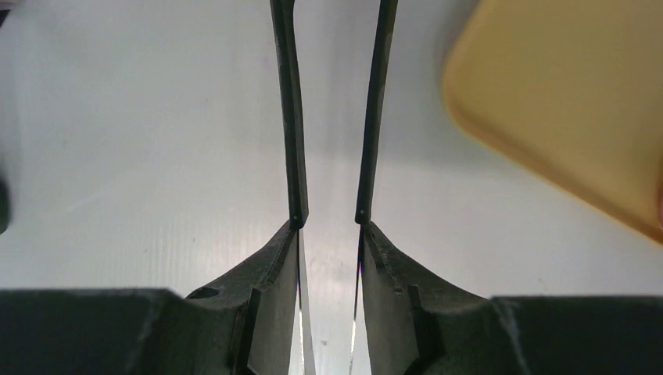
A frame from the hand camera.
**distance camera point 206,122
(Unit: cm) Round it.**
22 centimeters.

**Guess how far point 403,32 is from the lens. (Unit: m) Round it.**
0.20 meters.

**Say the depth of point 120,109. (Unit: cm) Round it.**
22 centimeters.

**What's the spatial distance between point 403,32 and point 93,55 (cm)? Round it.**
20 centimeters.

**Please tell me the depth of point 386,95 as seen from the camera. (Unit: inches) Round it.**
8 inches.

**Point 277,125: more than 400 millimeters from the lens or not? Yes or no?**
No.

